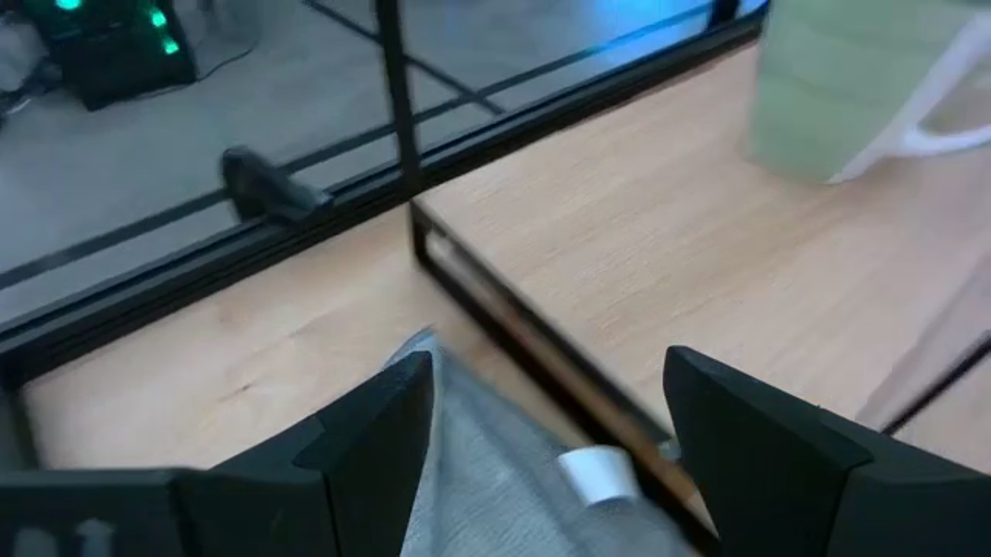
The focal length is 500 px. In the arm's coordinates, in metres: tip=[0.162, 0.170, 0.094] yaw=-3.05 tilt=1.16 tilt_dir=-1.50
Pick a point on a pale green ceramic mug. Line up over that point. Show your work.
Pale green ceramic mug: pixel (844, 78)
Spot straight below the gripper: (522, 523)
Error right in the picture ≈ 0.138 m
Error up in the picture ≈ 0.150 m
Picture right, in the arm's axes = (cos(yaw), sin(yaw)) = (cos(-3.05), sin(-3.05)) = (-0.996, -0.091)
Picture up, in the arm's axes = (-sin(yaw), cos(yaw)) = (0.091, -0.996)
Move = error right × picture right + error up × picture up = 0.138 × (-0.996, -0.091) + 0.150 × (0.091, -0.996) = (-0.124, -0.162) m
New position = tip + move = (0.162, 0.170) + (-0.124, -0.162) = (0.038, 0.008) m
Length of the move = √((-0.124)² + (-0.162)²) = 0.204 m
Already lined up (within 0.02 m)? 0.204 ≥ 0.02, so no
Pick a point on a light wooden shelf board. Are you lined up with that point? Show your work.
Light wooden shelf board: pixel (666, 232)
Spot straight below the gripper: (522, 523)
Error right in the picture ≈ 0.068 m
Error up in the picture ≈ 0.116 m
Picture right, in the arm's axes = (cos(yaw), sin(yaw)) = (cos(-3.05), sin(-3.05)) = (-0.996, -0.091)
Picture up, in the arm's axes = (-sin(yaw), cos(yaw)) = (0.091, -0.996)
Move = error right × picture right + error up × picture up = 0.068 × (-0.996, -0.091) + 0.116 × (0.091, -0.996) = (-0.057, -0.122) m
New position = tip + move = (0.162, 0.170) + (-0.057, -0.122) = (0.105, 0.048) m
Length of the move = √((-0.057)² + (-0.122)²) = 0.135 m
Lined up (within 0.02 m)? 0.135 ≥ 0.02, so no
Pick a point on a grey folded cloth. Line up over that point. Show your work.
Grey folded cloth: pixel (496, 480)
Spot straight below the gripper: (522, 523)
Error right in the picture ≈ -0.009 m
Error up in the picture ≈ 0.015 m
Picture right, in the arm's axes = (cos(yaw), sin(yaw)) = (cos(-3.05), sin(-3.05)) = (-0.996, -0.091)
Picture up, in the arm's axes = (-sin(yaw), cos(yaw)) = (0.091, -0.996)
Move = error right × picture right + error up × picture up = -0.009 × (-0.996, -0.091) + 0.015 × (0.091, -0.996) = (0.010, -0.014) m
New position = tip + move = (0.162, 0.170) + (0.010, -0.014) = (0.172, 0.156) m
Length of the move = √(0.010² + (-0.014)²) = 0.017 m
Already lined up (within 0.02 m)? 0.017 < 0.02, so yes
